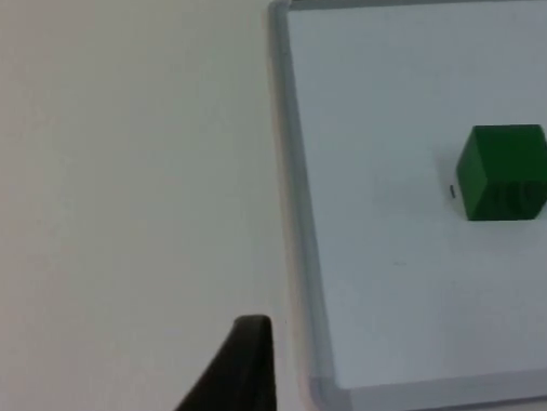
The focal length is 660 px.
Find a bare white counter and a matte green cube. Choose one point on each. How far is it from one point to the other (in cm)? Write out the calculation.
Bare white counter: at (103, 157), depth: about 50.0 cm
Matte green cube: at (507, 173), depth: about 43.7 cm
Gap across the image: about 28.3 cm
Depth gap = 50.0 - 43.7 = 6.3 cm
Straight-line distance = sqrt(gap across the image^2 + depth gap^2) = sqrt(28.3^2 + 6.3^2) = 29.0 cm
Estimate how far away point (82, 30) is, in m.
0.590
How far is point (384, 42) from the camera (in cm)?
59.5
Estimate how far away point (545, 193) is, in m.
0.448
